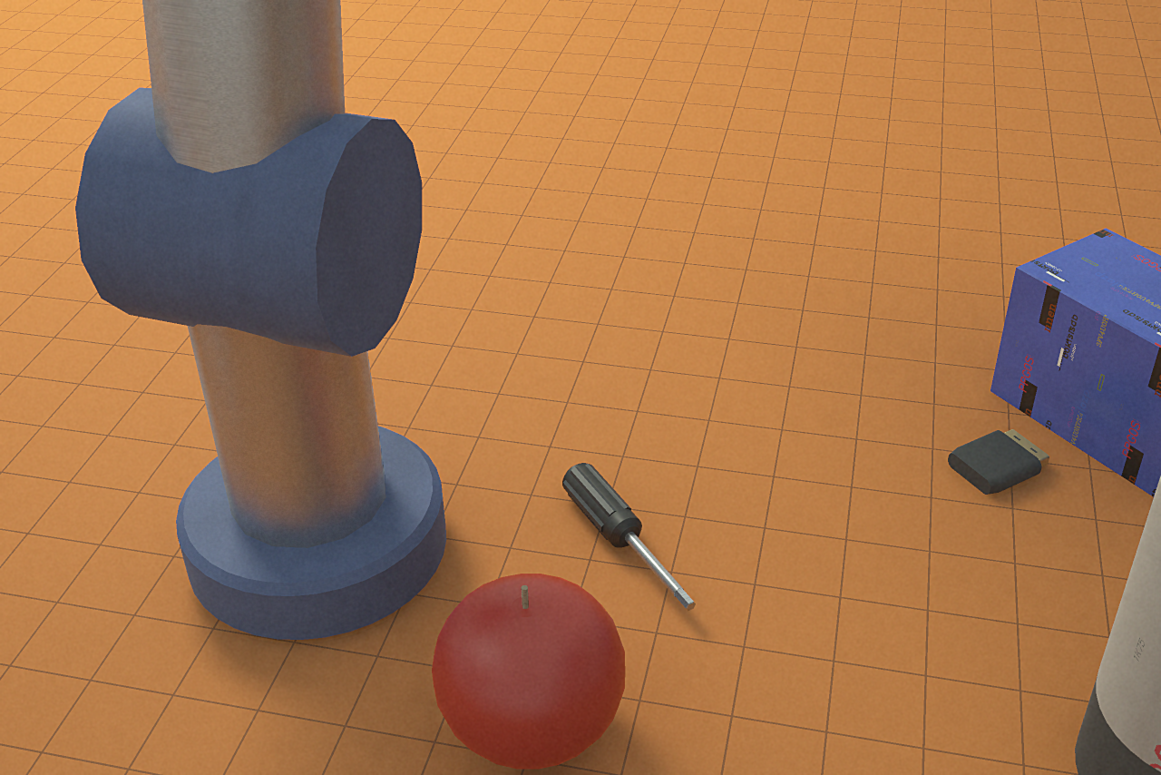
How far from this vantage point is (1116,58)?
1.080m

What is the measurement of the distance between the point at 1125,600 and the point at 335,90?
1.127ft

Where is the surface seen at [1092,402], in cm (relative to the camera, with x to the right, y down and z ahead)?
(25.6, 0.7, 66.6)

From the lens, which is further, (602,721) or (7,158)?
(7,158)

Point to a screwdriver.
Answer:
(615, 520)

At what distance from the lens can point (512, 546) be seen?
0.635 m

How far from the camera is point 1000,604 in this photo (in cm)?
59.9

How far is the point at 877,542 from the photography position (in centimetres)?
63.3

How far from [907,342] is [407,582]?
1.096 ft

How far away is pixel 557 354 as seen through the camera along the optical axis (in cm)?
76.1

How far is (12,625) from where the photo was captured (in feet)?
1.966

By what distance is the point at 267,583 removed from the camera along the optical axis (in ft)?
1.867

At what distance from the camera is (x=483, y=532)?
64.3 cm

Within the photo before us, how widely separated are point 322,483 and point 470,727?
130mm

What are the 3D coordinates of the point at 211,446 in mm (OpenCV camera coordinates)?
(-194, 31, 699)

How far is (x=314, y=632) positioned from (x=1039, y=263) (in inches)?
15.81

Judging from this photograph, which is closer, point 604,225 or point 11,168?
point 604,225

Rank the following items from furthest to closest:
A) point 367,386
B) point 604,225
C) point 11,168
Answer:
point 11,168 → point 604,225 → point 367,386
